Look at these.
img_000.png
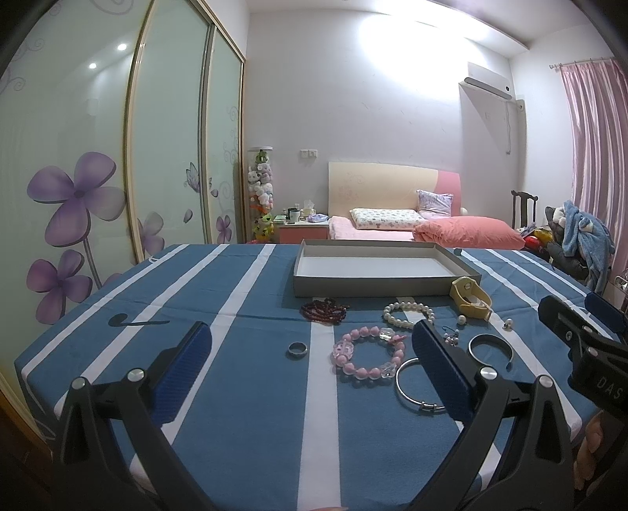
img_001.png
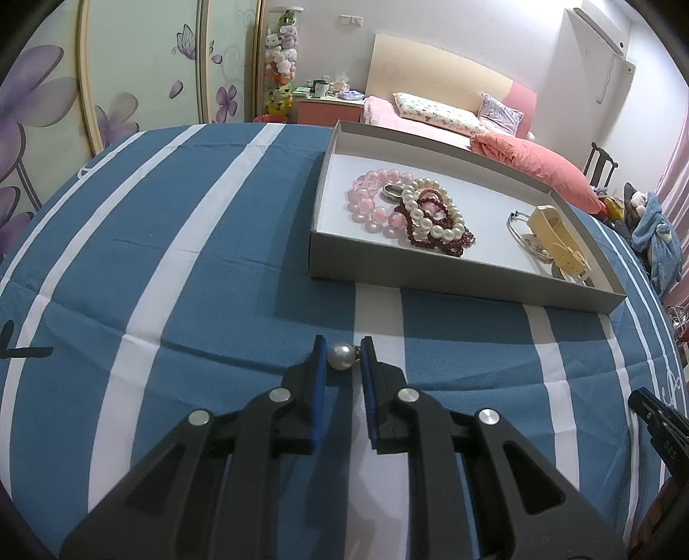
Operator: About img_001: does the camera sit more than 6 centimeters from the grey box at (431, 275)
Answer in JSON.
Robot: {"value": true}
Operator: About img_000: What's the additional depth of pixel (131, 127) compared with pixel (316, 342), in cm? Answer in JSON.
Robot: {"value_cm": 40.0}
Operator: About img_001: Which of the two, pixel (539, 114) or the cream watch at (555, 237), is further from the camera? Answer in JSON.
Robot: {"value": "pixel (539, 114)"}
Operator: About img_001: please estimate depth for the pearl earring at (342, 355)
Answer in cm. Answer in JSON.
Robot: {"value_cm": 11.9}
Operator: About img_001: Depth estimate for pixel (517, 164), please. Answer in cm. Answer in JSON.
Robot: {"value_cm": 89.1}
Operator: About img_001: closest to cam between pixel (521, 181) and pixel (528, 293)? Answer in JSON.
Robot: {"value": "pixel (528, 293)"}
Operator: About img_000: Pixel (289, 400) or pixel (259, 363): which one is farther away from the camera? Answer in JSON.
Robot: {"value": "pixel (259, 363)"}
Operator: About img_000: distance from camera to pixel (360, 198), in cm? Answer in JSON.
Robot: {"value_cm": 231.6}
